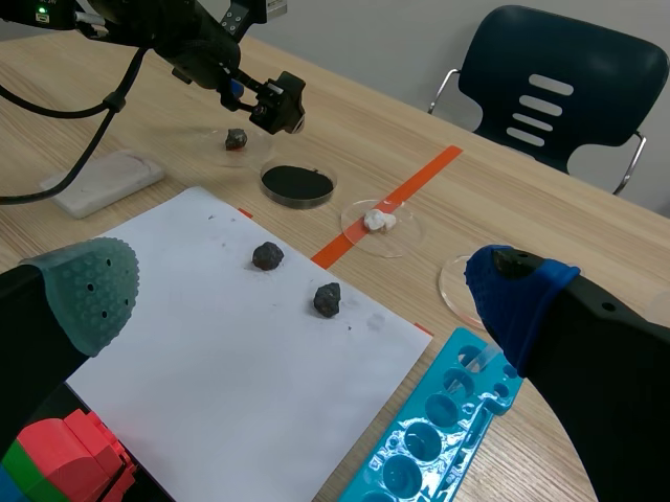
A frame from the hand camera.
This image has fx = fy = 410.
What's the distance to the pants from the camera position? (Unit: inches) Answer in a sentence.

The camera can't see the pants from here.

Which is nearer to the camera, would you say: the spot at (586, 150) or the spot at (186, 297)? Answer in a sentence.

The spot at (186, 297) is nearer.

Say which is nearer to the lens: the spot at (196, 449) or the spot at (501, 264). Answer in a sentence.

That would be the spot at (501, 264).

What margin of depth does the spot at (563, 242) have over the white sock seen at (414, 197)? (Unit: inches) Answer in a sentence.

I don't see a white sock.

